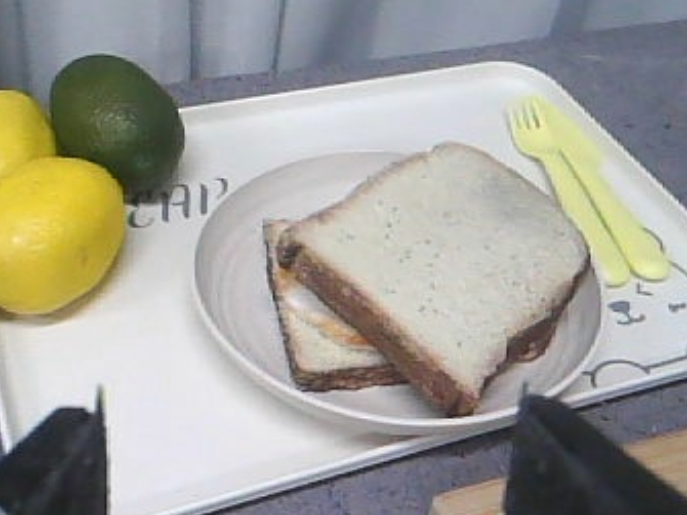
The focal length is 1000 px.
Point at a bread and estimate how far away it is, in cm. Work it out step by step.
Pixel: (450, 261)
Opposite edges: (363, 182), (543, 349)
Apparent size = sqrt((543 - 363)**2 + (349 - 182)**2) = 246 px
Actual size ~ 11.2 cm
Distance = focal length * actual size / apparent size = 1000 * 11.2 / 246 = 45.5 cm
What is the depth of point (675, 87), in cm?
68.5
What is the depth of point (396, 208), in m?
0.467
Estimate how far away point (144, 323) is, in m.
0.481
